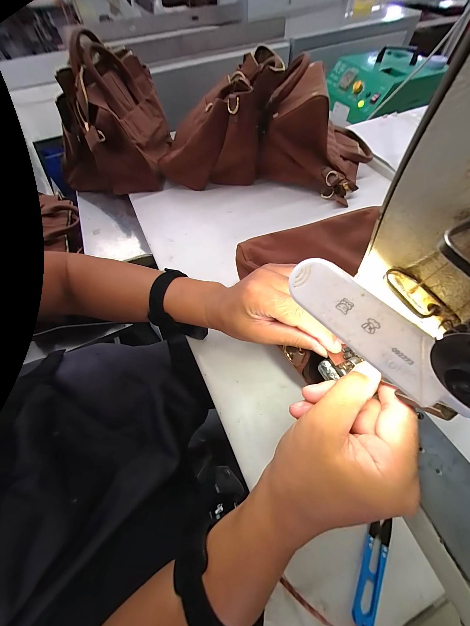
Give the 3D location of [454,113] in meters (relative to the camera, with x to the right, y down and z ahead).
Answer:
(0.052, -0.048, 0.056)

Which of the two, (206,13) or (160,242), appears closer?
(160,242)

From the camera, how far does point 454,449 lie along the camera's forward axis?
0.174m

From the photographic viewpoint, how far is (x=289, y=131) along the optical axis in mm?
465

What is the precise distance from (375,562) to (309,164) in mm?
629

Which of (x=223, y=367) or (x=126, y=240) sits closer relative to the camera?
(x=223, y=367)

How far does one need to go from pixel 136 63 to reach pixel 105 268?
0.548 m

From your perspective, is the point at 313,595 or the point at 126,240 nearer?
the point at 313,595

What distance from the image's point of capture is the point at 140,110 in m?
0.541

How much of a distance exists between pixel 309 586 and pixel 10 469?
1.210 feet

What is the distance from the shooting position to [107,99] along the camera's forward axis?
0.460m

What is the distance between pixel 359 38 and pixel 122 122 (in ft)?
4.377

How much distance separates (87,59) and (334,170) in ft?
1.704

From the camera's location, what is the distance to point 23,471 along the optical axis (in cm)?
29.9

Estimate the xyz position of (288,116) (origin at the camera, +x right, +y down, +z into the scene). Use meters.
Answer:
(0.102, -0.374, 0.445)

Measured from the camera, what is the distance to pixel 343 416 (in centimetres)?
15.3

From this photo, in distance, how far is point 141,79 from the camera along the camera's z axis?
544 mm

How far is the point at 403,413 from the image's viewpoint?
15.2 cm

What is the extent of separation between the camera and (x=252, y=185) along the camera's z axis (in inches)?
22.24

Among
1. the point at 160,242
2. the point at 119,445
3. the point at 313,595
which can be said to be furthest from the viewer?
the point at 160,242

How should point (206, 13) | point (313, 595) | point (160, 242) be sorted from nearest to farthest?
point (313, 595) → point (160, 242) → point (206, 13)

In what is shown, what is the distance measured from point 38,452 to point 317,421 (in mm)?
386

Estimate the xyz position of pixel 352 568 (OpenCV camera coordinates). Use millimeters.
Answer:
(120, 260, 238)
